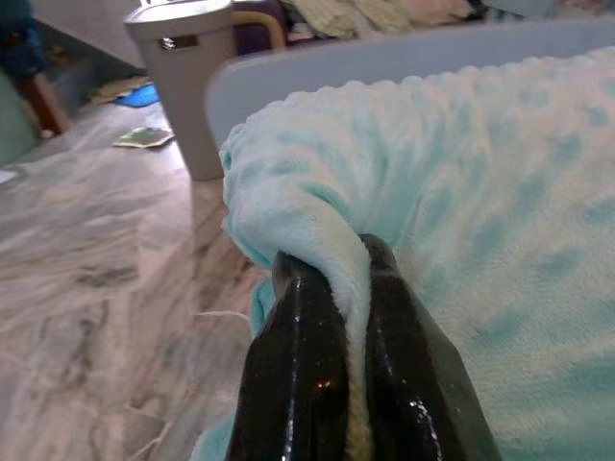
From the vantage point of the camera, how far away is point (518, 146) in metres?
0.118

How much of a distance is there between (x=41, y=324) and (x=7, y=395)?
7.11 inches

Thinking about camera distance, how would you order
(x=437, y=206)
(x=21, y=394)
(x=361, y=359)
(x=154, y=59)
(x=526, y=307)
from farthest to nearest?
(x=154, y=59) → (x=21, y=394) → (x=437, y=206) → (x=526, y=307) → (x=361, y=359)

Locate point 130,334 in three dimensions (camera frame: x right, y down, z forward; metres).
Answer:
(-0.438, 0.244, 0.936)

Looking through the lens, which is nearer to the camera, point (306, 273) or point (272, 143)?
point (306, 273)

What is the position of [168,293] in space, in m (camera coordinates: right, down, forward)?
(-0.378, 0.158, 1.026)

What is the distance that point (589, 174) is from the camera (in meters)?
0.103

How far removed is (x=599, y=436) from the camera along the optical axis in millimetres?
72

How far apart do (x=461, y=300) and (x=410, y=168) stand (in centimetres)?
4.6

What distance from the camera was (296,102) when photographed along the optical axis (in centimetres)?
14.1

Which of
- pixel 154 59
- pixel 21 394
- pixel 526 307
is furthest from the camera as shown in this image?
pixel 154 59

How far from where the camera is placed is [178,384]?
2.731 ft

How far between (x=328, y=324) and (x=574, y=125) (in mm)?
109

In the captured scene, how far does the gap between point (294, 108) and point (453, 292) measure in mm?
83

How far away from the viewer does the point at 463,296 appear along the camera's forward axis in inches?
3.53

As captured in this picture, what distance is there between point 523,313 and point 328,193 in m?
0.050

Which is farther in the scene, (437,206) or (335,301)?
(437,206)

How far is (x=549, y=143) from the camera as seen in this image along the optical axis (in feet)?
0.377

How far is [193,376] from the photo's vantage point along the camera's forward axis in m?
0.843

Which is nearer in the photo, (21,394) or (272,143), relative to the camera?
(272,143)

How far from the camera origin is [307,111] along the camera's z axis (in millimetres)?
132

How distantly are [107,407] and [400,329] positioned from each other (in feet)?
3.069

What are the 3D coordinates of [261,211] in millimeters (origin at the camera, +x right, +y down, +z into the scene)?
(-11, -5, 87)
